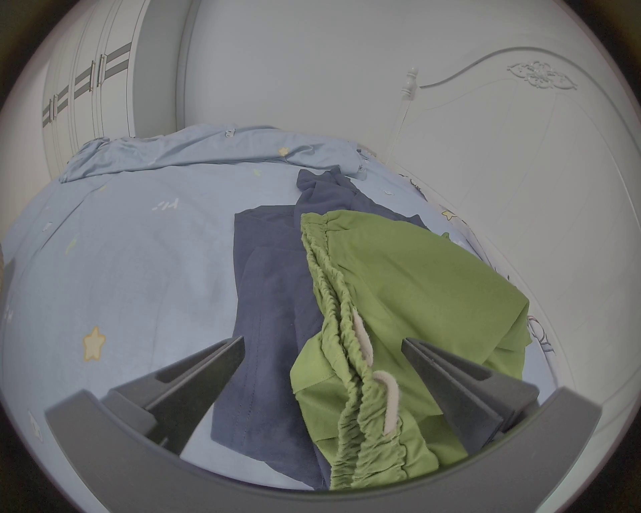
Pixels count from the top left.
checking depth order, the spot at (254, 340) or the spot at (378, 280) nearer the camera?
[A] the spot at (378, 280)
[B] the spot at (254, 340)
[B]
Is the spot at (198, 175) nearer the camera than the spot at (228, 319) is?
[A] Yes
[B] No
[B]
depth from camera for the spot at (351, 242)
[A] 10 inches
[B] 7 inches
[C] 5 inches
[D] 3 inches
[B]
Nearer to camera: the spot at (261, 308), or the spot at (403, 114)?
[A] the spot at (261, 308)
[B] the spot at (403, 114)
[A]
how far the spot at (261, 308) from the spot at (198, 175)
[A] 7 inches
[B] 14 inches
[B]
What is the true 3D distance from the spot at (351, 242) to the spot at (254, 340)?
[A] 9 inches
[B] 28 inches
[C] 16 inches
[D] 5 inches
[D]
